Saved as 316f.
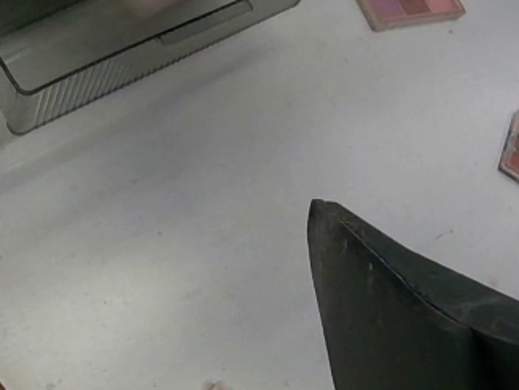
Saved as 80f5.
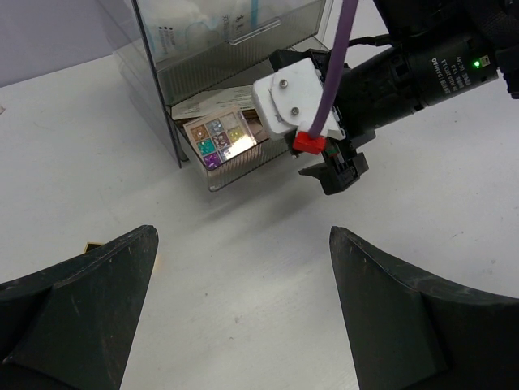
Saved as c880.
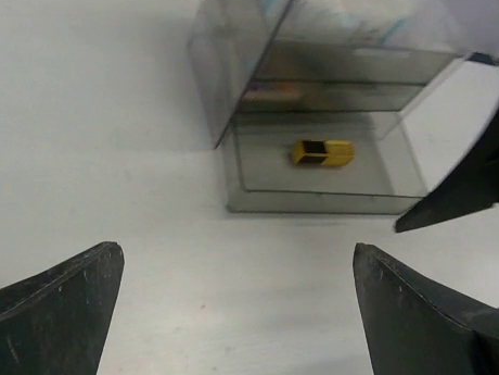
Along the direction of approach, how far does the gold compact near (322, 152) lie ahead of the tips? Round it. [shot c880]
11 inches
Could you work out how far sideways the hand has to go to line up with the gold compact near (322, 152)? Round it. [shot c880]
3 inches right
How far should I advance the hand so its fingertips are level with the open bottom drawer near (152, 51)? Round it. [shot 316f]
7 inches
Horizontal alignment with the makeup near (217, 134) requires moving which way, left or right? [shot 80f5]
Left
